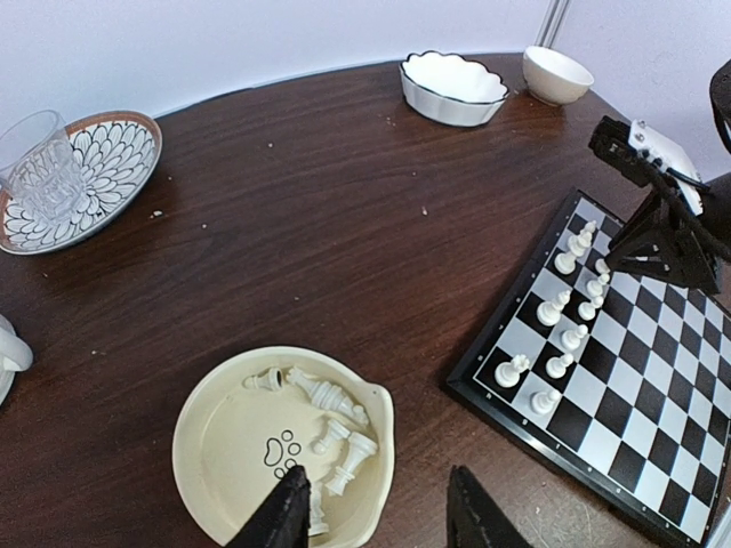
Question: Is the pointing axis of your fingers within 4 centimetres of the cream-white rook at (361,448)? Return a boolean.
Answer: False

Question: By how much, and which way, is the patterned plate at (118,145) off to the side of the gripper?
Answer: The lateral shift required before the jaws line up with the patterned plate at (118,145) is 11.6 inches to the left.

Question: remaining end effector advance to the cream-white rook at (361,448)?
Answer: In the pointing direction, the distance still to close between the jaws and the cream-white rook at (361,448) is 3.6 inches.

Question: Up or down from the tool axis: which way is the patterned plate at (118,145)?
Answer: To aim directly at the patterned plate at (118,145), the end effector must shift, in its own frame, up.

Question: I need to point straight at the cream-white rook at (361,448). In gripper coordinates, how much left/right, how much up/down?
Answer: In the end effector's frame, pointing the fingers straight at the cream-white rook at (361,448) calls for a shift of 0.4 inches to the left and 3.5 inches down.

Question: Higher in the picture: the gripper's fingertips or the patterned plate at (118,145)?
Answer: The patterned plate at (118,145) is higher in the picture.

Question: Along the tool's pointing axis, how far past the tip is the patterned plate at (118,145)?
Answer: Along where the gripper points, the separation between its tips and the patterned plate at (118,145) is 12.4 inches.

